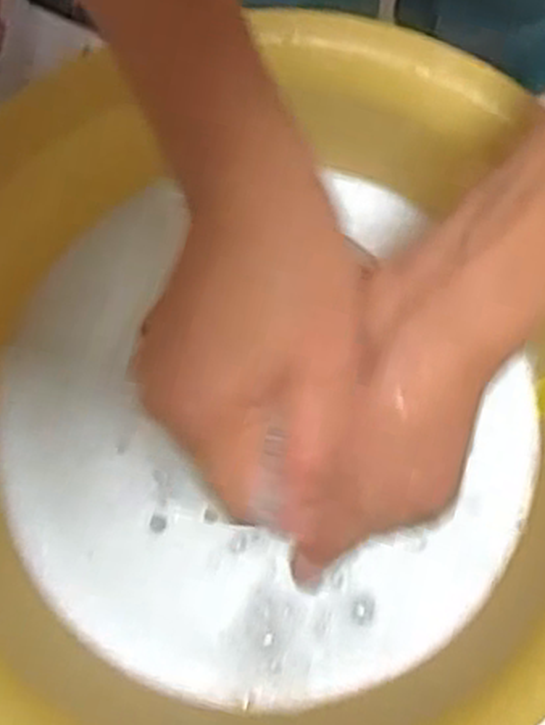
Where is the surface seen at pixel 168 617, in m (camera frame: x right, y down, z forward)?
(-0.051, 0.127, 0.508)

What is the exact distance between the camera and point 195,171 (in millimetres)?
298

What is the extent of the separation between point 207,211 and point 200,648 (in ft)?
0.915

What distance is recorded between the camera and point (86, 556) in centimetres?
51.5

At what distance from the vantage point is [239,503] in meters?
0.304

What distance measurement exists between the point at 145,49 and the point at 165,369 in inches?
3.80

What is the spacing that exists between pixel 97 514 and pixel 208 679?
9.9 cm

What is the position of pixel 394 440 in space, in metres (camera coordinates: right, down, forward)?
(0.039, 0.024, 0.310)

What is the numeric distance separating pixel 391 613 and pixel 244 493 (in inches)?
9.01

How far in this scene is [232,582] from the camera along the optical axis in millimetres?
509

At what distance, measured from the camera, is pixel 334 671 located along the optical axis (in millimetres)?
500

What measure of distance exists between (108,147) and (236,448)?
0.249 m

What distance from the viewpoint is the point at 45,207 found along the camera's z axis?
19.12 inches

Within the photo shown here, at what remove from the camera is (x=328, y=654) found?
50.1cm

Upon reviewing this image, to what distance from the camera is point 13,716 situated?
0.421 meters

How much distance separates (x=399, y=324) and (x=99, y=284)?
10.27 inches

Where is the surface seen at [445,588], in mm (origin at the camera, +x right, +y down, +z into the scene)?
(88, 113, 501)

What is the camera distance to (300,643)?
0.502 meters
